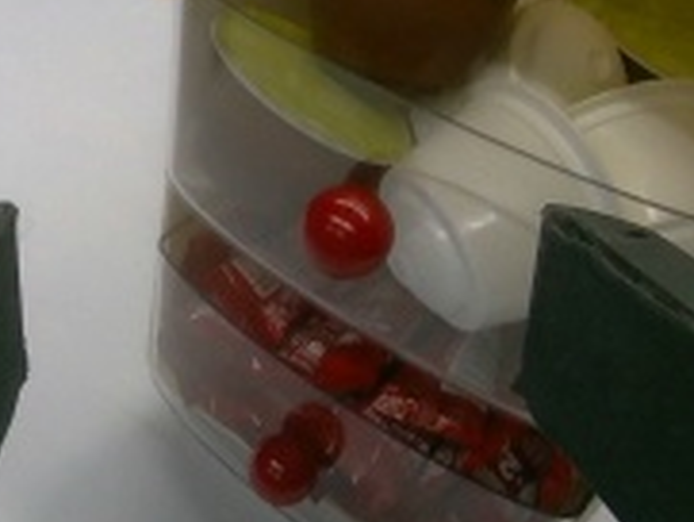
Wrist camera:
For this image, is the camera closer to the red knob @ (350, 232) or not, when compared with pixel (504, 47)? Yes
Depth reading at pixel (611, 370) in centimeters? 8.9
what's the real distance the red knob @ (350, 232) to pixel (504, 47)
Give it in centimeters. 6.3
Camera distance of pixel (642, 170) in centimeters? 17.5
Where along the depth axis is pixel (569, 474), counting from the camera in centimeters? 19.2
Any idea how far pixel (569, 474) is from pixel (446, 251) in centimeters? 6.1
